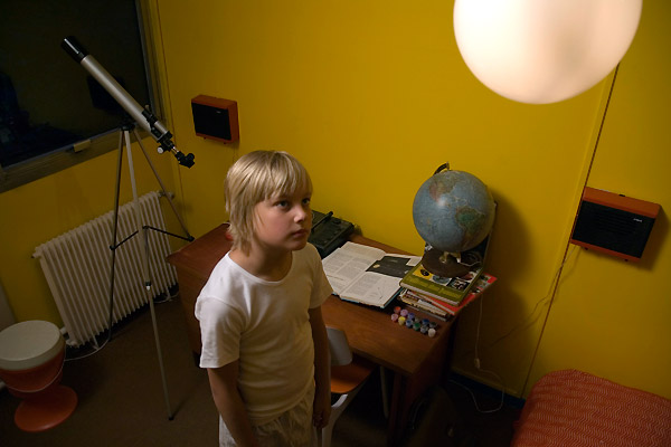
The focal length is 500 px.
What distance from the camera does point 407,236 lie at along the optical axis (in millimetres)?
2412

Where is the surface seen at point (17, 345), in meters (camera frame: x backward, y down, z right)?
(-2.23, 0.54, -1.41)

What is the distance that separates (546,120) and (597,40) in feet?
2.74

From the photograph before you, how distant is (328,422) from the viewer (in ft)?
5.75

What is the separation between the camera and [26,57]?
2.24 metres

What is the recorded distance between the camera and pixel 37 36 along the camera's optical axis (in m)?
2.26

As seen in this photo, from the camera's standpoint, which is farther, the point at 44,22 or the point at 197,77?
the point at 197,77

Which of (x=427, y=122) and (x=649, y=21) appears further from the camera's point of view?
(x=427, y=122)

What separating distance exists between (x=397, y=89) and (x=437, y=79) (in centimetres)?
19

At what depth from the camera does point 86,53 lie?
82.0 inches

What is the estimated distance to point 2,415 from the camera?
2.41 meters

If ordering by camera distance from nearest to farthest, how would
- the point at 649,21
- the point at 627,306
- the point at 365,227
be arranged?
the point at 649,21, the point at 627,306, the point at 365,227

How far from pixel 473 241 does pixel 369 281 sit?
476 mm

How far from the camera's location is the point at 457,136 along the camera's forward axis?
208cm

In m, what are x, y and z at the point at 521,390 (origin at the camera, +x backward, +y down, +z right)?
(-2.45, 0.81, 0.91)

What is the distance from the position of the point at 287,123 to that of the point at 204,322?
1468mm

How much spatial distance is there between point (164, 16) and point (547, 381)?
8.34 feet

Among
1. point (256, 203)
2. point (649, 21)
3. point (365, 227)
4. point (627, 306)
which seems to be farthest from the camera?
point (365, 227)

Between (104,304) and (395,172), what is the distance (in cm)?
176

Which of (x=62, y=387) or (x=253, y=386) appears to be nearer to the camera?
(x=253, y=386)

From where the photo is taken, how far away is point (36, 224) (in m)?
2.44

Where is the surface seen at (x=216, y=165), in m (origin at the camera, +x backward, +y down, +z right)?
(-2.86, -0.33, -0.68)

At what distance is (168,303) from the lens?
312cm
